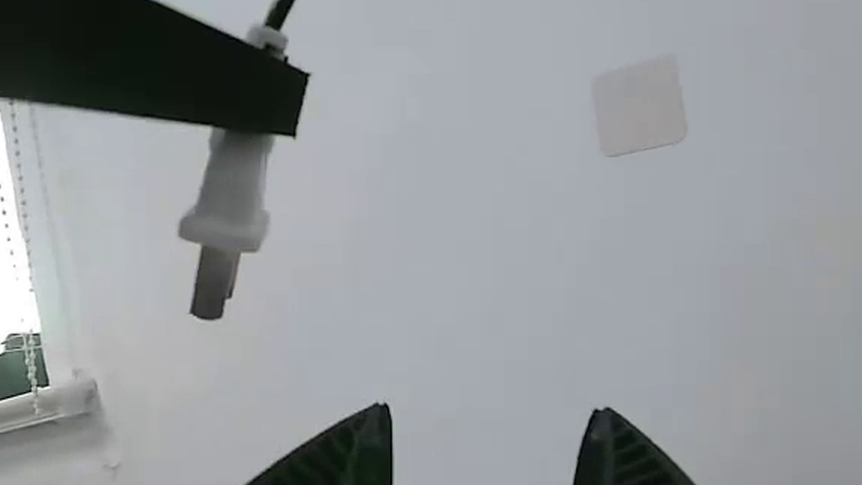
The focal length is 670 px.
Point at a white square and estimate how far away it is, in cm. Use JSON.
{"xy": [641, 105], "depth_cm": 43.1}
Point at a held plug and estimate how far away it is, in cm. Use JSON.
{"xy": [226, 222], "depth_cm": 11.3}
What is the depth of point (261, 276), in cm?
57.3
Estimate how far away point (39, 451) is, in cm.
70.9
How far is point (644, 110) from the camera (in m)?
0.431
